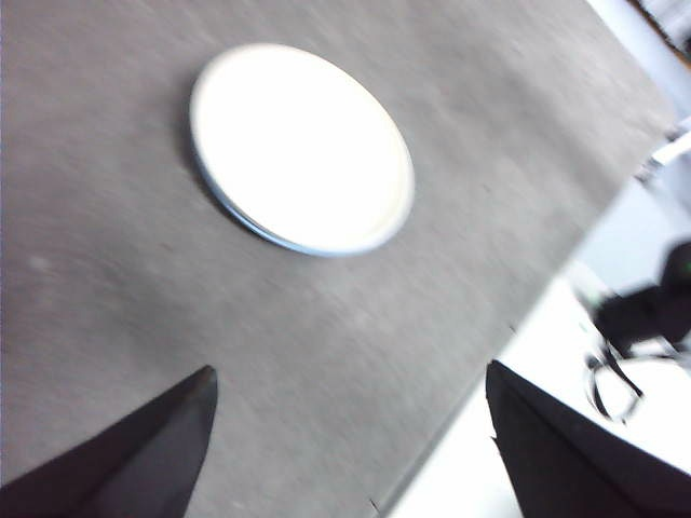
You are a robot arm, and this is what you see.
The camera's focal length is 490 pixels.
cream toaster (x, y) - no cream toaster in this image
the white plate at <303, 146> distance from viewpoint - 18.0 in
